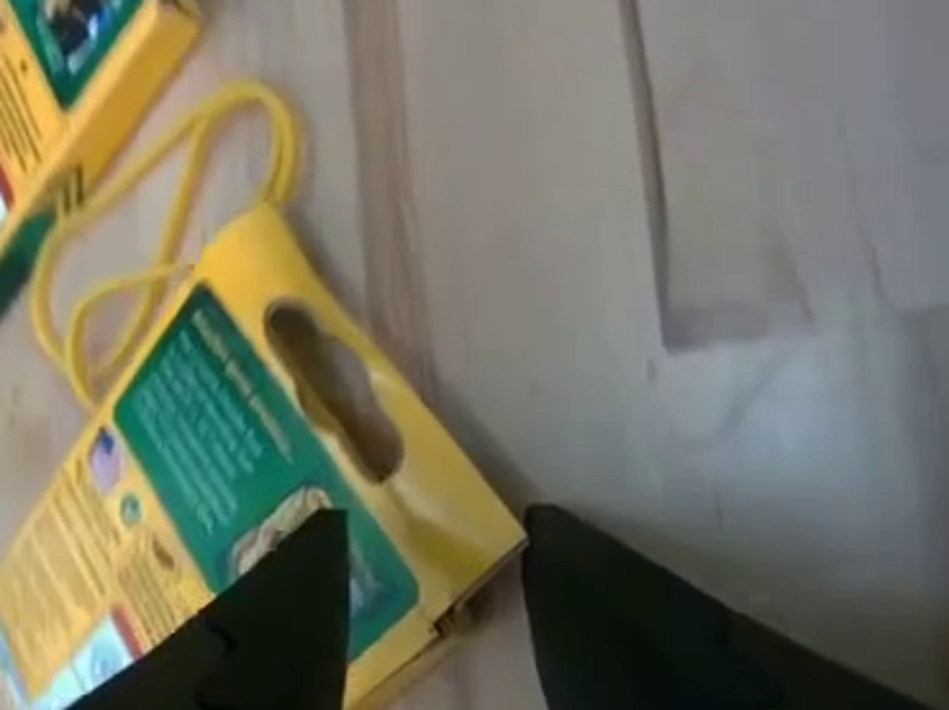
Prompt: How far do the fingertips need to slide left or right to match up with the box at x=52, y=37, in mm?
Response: 73 left

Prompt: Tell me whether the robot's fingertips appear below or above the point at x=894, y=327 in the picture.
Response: below

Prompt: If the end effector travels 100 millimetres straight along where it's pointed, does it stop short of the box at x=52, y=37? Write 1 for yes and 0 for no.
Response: 0

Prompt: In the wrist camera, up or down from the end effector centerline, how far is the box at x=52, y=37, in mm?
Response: 68 up

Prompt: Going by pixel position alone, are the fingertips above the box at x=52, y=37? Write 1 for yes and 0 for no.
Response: 0

